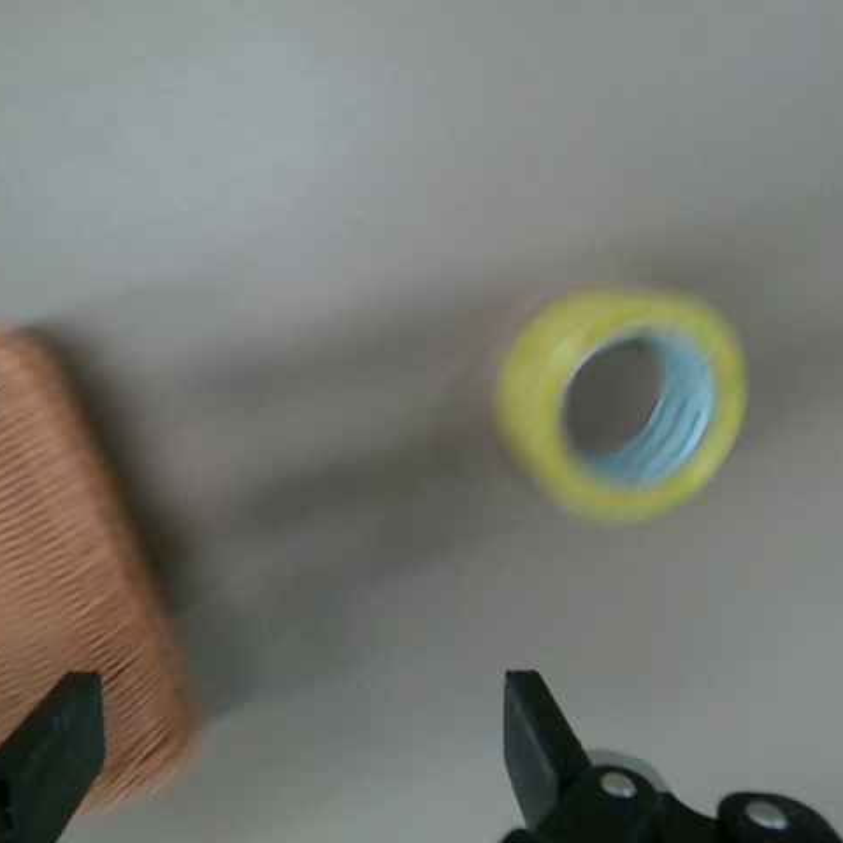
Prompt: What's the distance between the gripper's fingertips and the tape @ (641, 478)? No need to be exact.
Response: 251 millimeters

